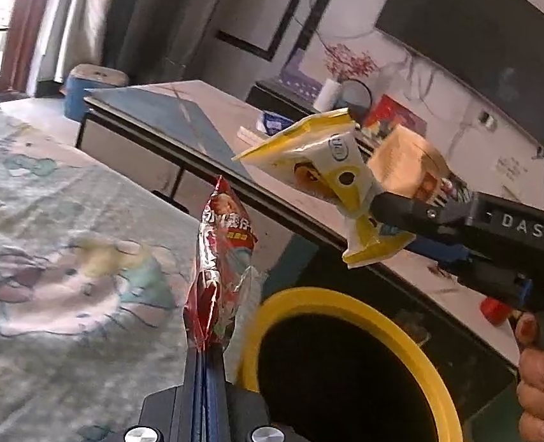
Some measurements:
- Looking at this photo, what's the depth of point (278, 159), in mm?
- ~212 mm
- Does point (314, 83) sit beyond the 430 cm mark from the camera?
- no
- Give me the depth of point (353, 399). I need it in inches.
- ~18.0 in
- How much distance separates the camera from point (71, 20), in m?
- ~1.578 m
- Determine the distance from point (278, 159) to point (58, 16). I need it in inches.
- ~78.2 in
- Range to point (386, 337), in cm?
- ~44.0 cm
